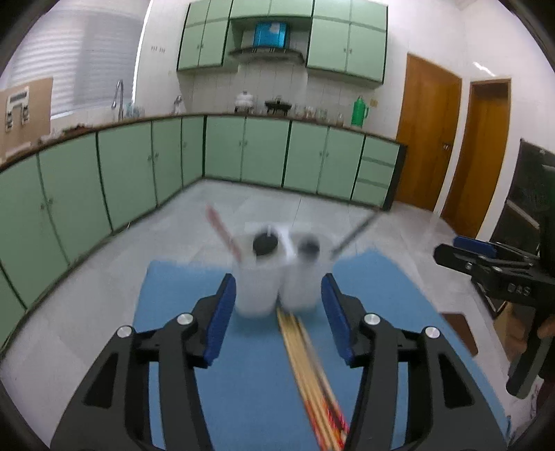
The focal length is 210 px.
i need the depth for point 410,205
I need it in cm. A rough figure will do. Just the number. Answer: 247
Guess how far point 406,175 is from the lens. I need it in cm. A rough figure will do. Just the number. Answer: 233
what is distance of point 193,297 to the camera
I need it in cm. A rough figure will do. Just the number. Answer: 33
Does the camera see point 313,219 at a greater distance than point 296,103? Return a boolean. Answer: False
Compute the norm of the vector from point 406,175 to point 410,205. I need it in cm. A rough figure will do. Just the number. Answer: 42
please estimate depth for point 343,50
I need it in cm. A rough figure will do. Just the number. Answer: 147
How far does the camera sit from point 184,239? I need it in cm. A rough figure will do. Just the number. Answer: 130
